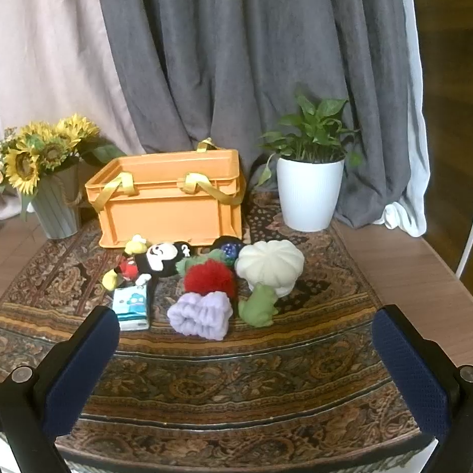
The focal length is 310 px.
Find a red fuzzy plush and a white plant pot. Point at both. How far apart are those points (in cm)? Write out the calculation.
Red fuzzy plush: pixel (210, 276), depth ≈ 44.4 cm
White plant pot: pixel (309, 187), depth ≈ 59.1 cm
Difference across the image ≈ 22.4 cm
Depth difference = 59.1 − 44.4 = 14.7 cm
Total distance = √(difference across the image² + depth difference²) = √(22.4² + 14.7²) = 26.8 cm
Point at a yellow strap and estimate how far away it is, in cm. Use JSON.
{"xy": [123, 180], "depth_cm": 52.4}
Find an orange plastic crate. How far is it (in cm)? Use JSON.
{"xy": [149, 200], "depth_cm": 55.6}
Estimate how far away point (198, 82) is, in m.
0.66
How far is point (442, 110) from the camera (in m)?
0.50
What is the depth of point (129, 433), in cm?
26.4
